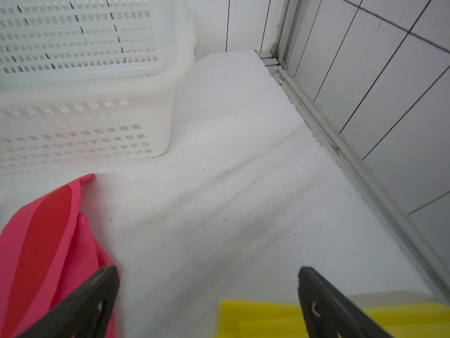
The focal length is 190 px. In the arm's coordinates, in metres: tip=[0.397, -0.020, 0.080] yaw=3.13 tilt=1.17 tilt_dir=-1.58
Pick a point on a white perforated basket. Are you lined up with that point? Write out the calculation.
White perforated basket: at (63, 75)
Where the gripper would land if it went straight down: (209, 299)
Gap right in the picture ≈ -0.264 m
Gap up in the picture ≈ 0.315 m
Picture right, in the arm's axes = (cos(yaw), sin(yaw)) = (cos(3.13), sin(3.13)) = (-1.000, 0.012)
Picture up, in the arm's axes = (-sin(yaw), cos(yaw)) = (-0.012, -1.000)
Move = gap right × picture right + gap up × picture up = -0.264 × (-1.000, 0.012) + 0.315 × (-0.012, -1.000) = (0.260, -0.318) m
Goal = tip + move = (0.397, -0.020) + (0.260, -0.318) = (0.657, -0.338) m
Distance to move = √(0.260² + (-0.318)²) = 0.411 m
Lined up (within 0.02 m)? 0.411 ≥ 0.02, so no
